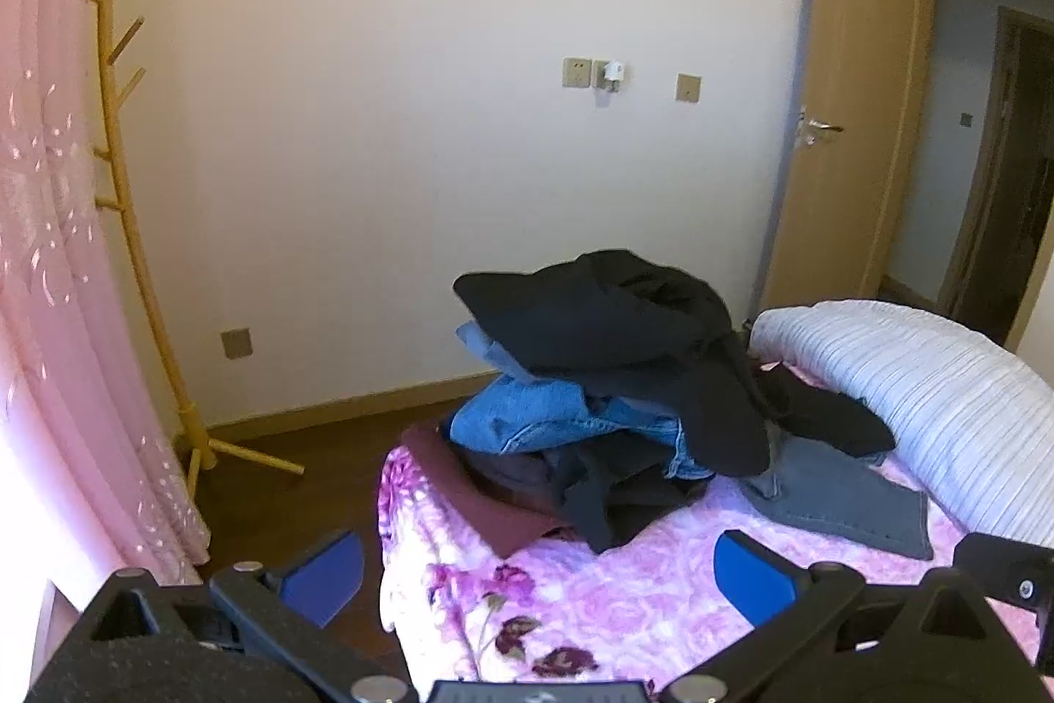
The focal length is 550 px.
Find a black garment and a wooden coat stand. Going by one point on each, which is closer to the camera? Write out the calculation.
Black garment: at (609, 488), depth: about 54.2 cm
Wooden coat stand: at (122, 197), depth: about 65.0 cm
Compare the depths: 54.2 < 65.0
Closer: black garment
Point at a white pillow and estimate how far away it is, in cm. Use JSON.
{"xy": [997, 448], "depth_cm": 62.5}
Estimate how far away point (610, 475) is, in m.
0.547
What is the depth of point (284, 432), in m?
1.377
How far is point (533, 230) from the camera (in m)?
1.320
